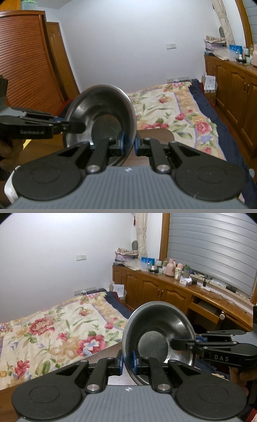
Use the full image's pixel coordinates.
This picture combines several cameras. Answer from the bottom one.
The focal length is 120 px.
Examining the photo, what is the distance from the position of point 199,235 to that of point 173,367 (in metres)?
1.759

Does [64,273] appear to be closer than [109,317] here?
No

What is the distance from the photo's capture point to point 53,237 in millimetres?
1120

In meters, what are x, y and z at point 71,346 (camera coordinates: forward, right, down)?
(0.700, -0.379, 0.143)

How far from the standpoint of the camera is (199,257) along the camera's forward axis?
119.3 cm

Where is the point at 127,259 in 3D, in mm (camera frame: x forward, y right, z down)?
(1801, -50, -1097)

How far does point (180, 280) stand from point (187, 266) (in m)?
0.212

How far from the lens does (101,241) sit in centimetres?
162.1

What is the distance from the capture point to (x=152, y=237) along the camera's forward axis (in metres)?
1.551

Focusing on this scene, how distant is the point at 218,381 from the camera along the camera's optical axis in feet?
0.177

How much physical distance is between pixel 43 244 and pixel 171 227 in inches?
75.36

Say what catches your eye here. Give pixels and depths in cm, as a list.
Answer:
- stainless steel bowl (158, 332): 20.7 cm
- wooden cabinet (159, 288): 135.7 cm
- floral cover (64, 332): 80.2 cm

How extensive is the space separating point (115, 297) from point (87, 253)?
40.76 inches

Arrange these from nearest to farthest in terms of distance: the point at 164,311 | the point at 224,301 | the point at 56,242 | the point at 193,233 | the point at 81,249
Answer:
the point at 164,311
the point at 224,301
the point at 193,233
the point at 56,242
the point at 81,249

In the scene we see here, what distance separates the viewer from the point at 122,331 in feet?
2.835

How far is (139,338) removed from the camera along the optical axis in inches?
7.46

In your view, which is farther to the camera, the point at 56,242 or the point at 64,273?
the point at 64,273

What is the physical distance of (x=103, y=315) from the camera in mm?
1017
